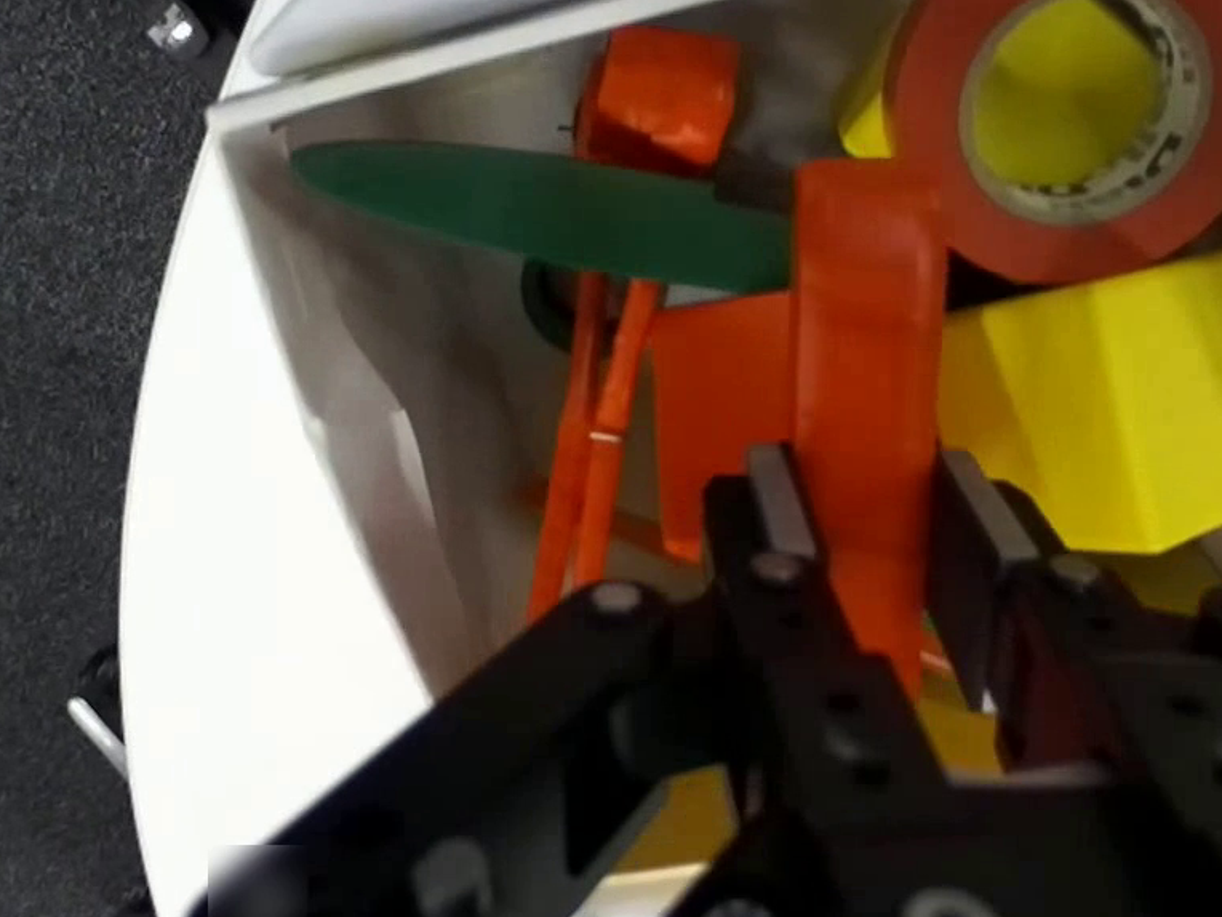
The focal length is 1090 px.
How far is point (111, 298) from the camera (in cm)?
110.2
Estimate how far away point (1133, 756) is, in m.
0.091
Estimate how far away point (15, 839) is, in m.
1.434
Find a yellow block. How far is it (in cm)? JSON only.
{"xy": [1112, 376], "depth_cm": 19.5}
